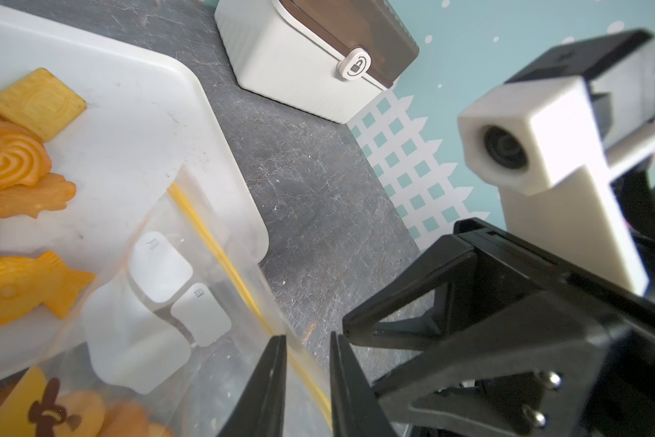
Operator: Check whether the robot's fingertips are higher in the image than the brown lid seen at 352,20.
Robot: no
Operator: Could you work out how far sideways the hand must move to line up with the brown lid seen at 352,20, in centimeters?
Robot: right 7.0 centimeters
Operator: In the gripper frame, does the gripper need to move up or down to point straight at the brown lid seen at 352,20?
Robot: up
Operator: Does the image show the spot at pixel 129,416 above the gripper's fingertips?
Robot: no
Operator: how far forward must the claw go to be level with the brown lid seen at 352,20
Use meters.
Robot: 0.381 meters
